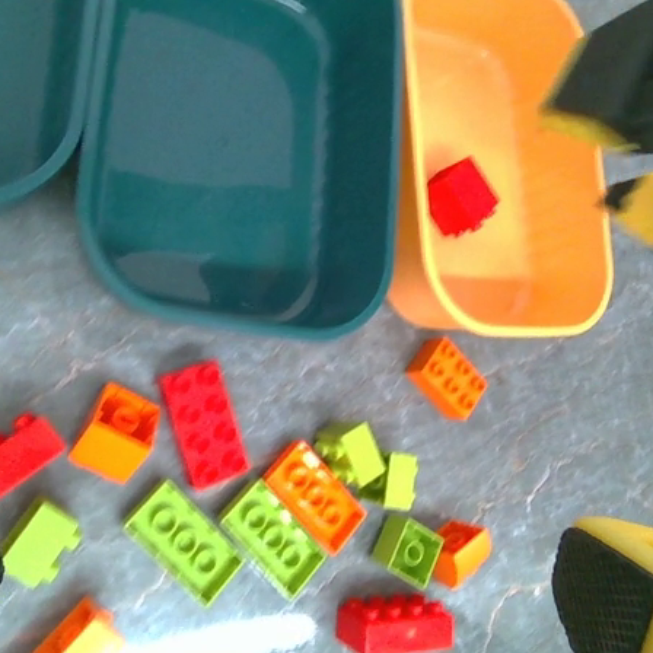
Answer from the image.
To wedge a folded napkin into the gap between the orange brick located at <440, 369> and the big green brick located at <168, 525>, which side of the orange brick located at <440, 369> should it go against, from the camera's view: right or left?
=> left
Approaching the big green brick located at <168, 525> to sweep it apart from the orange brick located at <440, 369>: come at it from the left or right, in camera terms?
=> right
